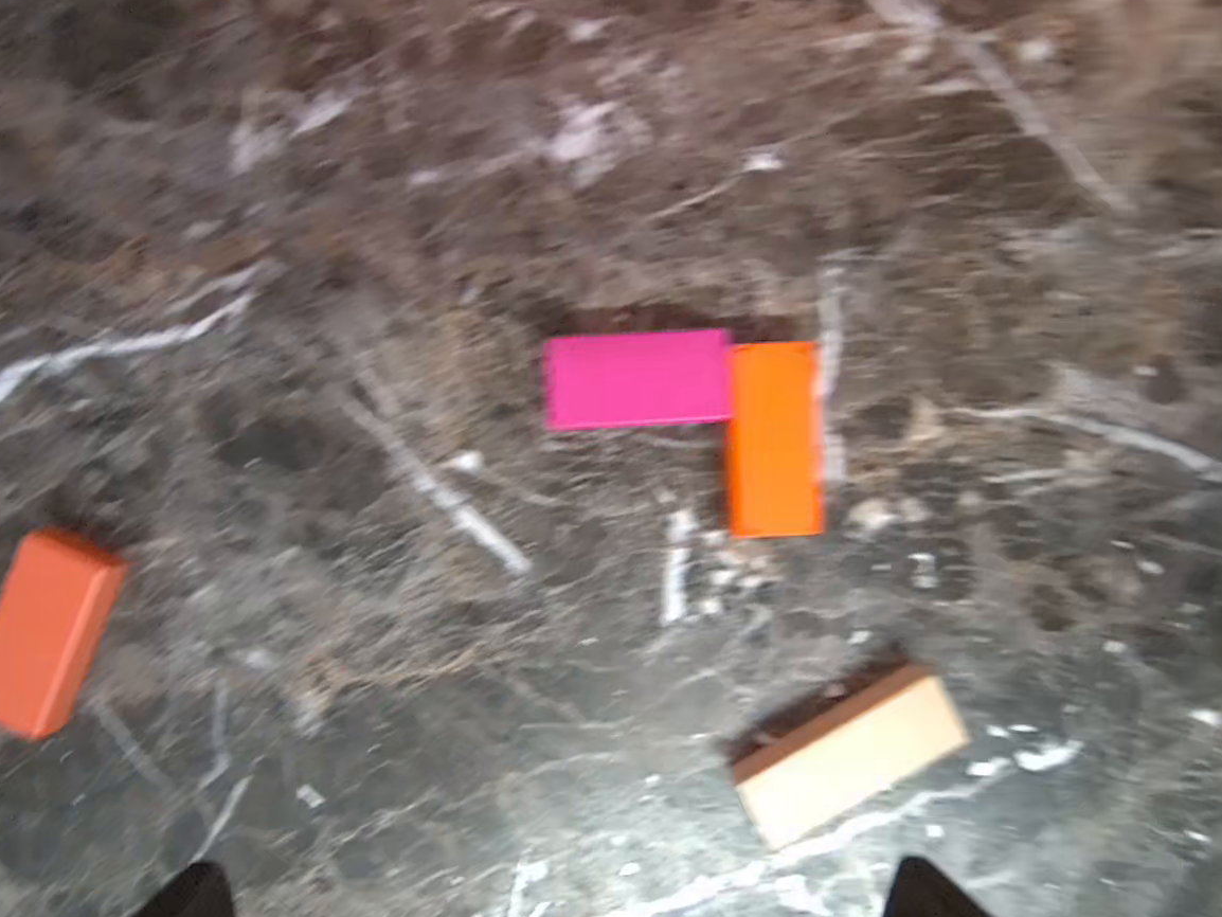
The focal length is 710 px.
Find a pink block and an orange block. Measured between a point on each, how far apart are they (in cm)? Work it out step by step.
Pink block: at (657, 377), depth: about 23.5 cm
Orange block: at (64, 580), depth: about 24.0 cm
Difference across the image: about 20.9 cm
Depth difference = 24.0 - 23.5 = 0.5 cm
Total distance = sqrt(difference across the image^2 + depth difference^2) = sqrt(20.9^2 + 0.5^2) = 20.9 cm
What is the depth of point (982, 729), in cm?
25.5
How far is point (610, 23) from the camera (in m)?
0.247
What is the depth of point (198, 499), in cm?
25.3
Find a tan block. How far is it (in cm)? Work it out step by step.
Pixel: (890, 731)
Opposite edges: (748, 810), (947, 698)
Apparent span = sqrt((947 - 748)^2 + (810 - 698)^2) = 228 px
True span: about 7.6 cm
Distance = focal length * true span / apparent span = 710 * 7.6 / 228 = 23.7 cm
